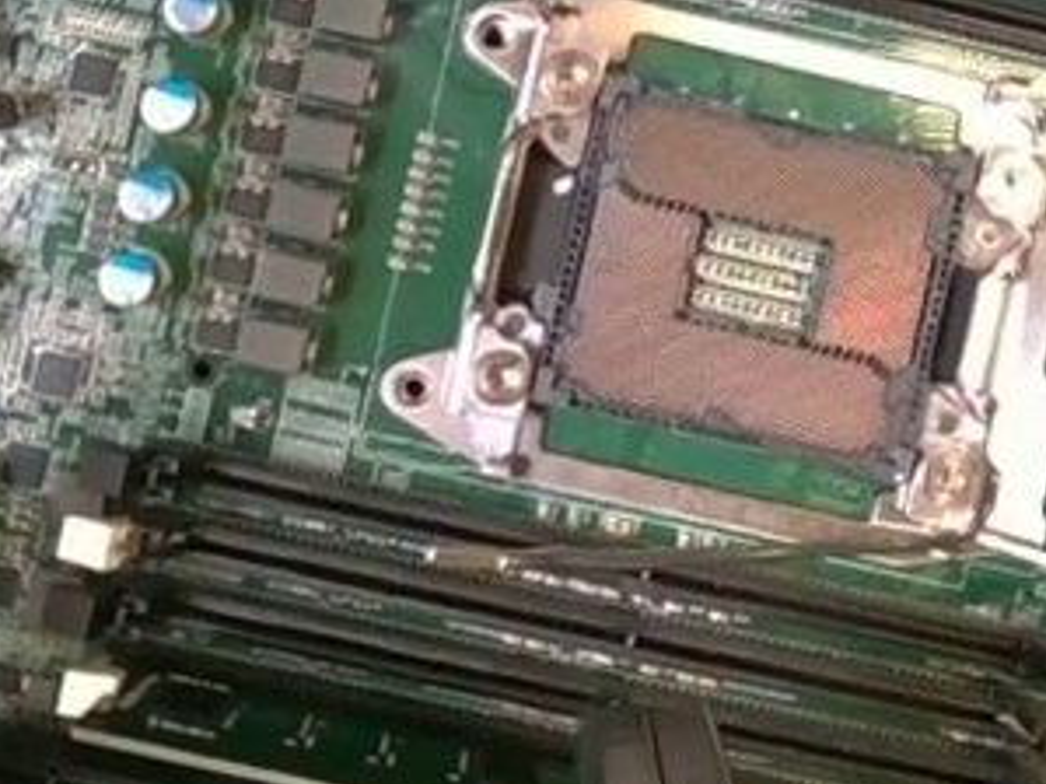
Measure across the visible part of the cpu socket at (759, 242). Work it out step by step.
Physical size: about 7.6 cm
Edges: (698, 518), (805, 40)
Size in the image = sqrt((805 - 698)^2 + (518 - 40)^2) = 490 px
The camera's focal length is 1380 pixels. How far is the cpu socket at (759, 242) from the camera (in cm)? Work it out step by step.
Depth = focal length * physical size / size in the image = 1380 * 7.6 / 490 = 21.4 cm
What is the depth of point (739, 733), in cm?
21.0
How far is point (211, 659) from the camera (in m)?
0.21
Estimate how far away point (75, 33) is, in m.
0.21
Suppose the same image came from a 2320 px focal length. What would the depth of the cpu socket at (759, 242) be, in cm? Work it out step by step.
Depth = focal length * physical size / size in the image = 2320 * 7.6 / 490 = 36.0 cm
